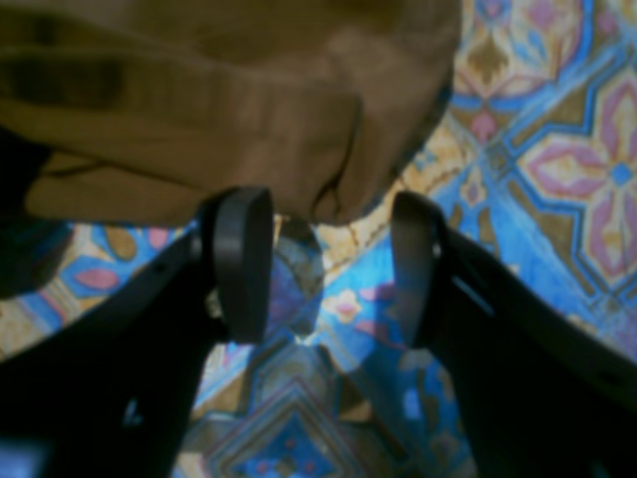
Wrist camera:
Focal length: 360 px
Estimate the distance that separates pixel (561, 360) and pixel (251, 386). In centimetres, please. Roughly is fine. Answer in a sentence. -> That's roughly 11 centimetres.
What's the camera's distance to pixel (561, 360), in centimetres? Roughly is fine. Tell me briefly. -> 5 centimetres from the camera.
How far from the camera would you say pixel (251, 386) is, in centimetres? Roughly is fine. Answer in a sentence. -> It's roughly 14 centimetres from the lens.
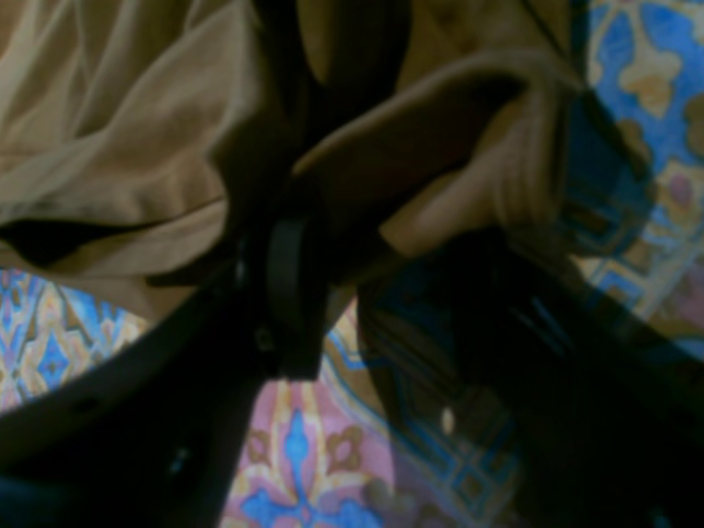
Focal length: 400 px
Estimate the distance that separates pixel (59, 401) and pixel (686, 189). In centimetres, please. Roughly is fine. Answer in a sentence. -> That's roughly 12 centimetres.
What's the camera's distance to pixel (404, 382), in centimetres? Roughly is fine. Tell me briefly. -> 12 centimetres from the camera.
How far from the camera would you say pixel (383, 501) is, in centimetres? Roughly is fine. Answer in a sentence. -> It's roughly 12 centimetres from the lens.
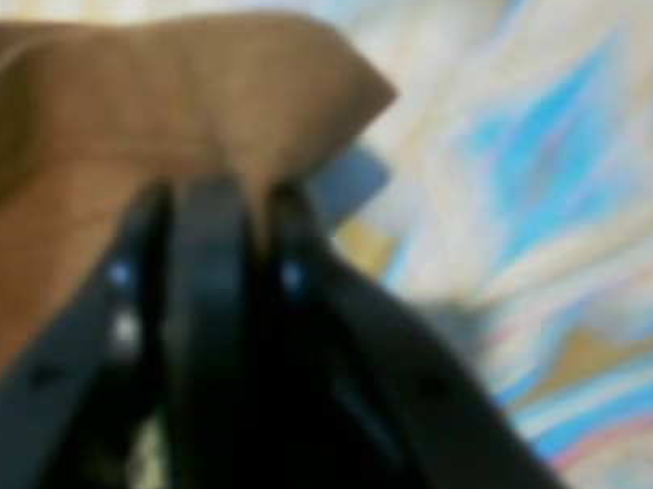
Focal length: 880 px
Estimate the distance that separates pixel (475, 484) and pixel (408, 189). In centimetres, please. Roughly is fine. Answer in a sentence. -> That's roughly 10 centimetres.
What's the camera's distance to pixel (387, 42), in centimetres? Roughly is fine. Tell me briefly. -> 16 centimetres from the camera.
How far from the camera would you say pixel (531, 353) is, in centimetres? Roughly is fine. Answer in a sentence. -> It's roughly 17 centimetres from the lens.
